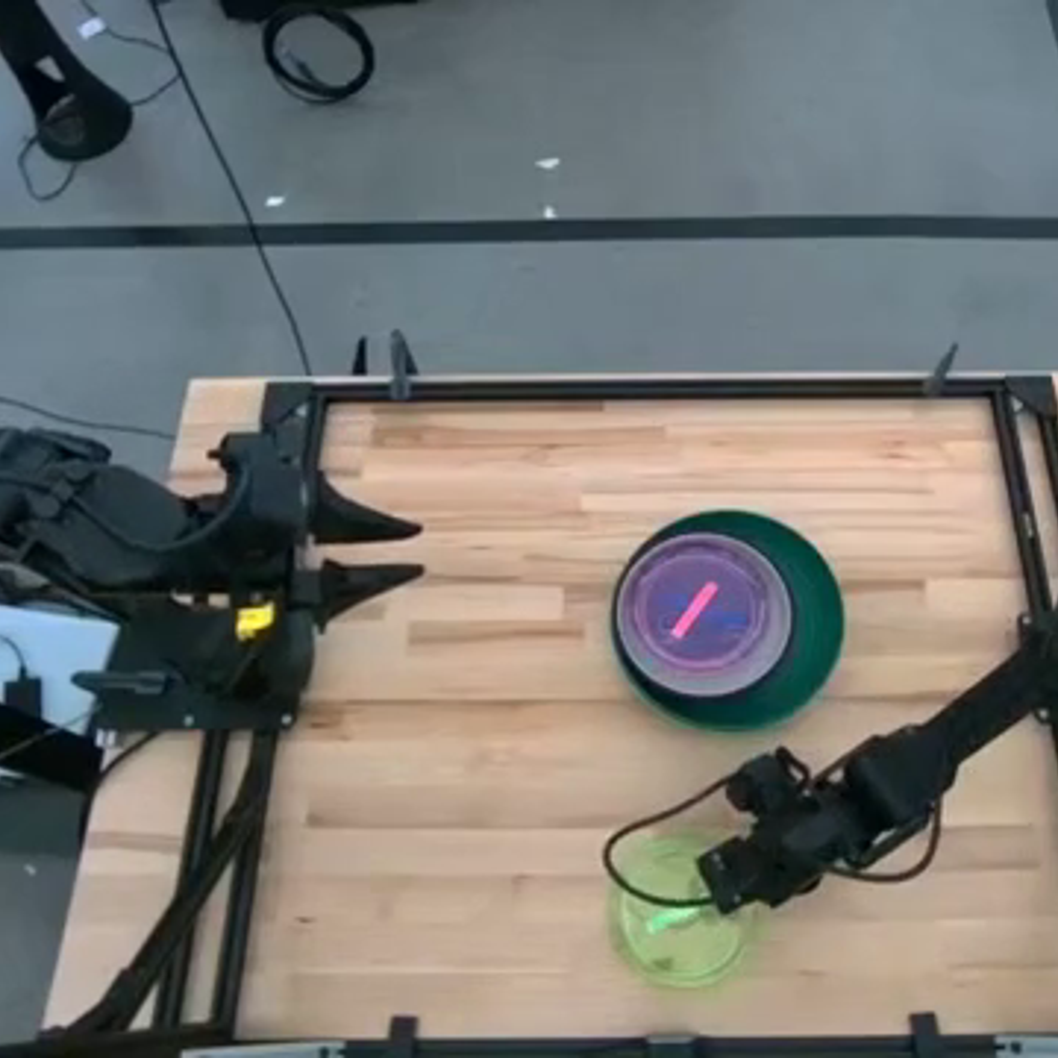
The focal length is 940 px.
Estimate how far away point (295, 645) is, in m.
0.56
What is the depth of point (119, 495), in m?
0.50
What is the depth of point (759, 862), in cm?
76.4
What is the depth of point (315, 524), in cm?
64.7
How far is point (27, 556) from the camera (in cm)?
52.5
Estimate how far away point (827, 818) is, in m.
0.77
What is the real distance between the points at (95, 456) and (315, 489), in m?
0.13
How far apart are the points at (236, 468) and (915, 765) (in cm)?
53.8
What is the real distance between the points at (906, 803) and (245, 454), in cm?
54.6
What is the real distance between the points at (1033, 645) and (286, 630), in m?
0.51
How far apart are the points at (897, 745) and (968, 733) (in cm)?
5.8
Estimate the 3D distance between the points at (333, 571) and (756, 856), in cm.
41.2
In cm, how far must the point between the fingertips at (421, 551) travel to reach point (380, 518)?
3.6
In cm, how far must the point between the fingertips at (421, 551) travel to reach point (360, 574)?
5.3
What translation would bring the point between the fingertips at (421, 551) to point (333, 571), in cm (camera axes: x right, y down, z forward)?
-4.2, 1.2, -5.8
